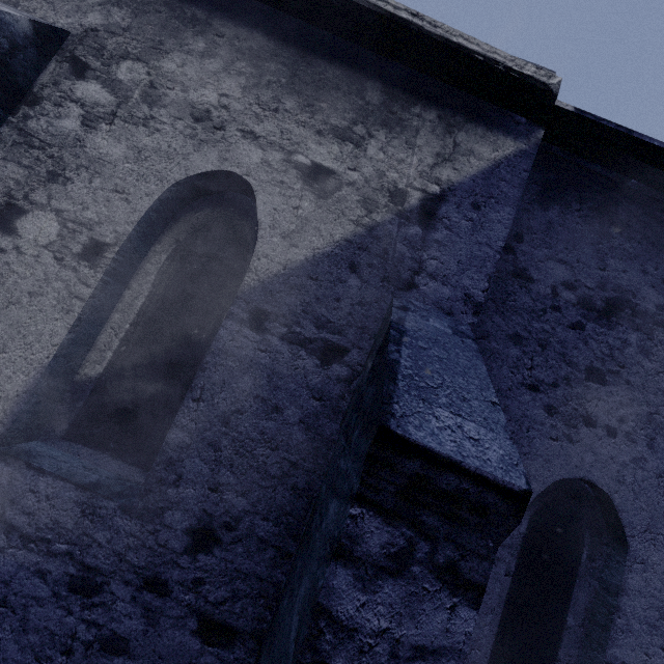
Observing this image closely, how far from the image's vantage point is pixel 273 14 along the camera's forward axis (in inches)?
126

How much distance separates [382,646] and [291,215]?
9.12ft

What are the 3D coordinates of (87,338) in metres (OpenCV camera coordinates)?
(-2.06, 0.06, 2.79)

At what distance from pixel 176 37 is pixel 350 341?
326 cm

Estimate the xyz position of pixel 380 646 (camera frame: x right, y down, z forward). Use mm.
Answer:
(189, 1236, 1303)

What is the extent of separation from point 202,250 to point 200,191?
21.6 inches

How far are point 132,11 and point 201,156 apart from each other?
1647mm

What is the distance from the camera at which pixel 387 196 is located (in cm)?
295

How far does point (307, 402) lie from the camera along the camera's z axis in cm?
259

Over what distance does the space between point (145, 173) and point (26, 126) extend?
110 centimetres

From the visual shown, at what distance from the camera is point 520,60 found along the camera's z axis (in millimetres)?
2795

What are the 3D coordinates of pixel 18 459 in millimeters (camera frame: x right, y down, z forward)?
(-2249, 911, 2379)

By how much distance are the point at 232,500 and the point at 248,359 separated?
1.04 metres

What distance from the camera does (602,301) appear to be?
10.8 feet

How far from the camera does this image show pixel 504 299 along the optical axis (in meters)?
3.23

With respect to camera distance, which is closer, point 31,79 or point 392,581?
point 392,581

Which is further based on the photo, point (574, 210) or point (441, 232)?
point (574, 210)

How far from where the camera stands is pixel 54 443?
274cm

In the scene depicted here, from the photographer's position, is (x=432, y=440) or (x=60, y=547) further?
(x=60, y=547)

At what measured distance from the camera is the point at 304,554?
2016mm

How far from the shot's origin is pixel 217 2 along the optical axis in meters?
3.19

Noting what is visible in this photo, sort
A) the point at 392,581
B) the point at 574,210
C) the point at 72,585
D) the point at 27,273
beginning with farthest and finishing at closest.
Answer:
the point at 574,210 → the point at 27,273 → the point at 72,585 → the point at 392,581

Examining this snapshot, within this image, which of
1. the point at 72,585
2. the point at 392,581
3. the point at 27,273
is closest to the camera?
the point at 392,581
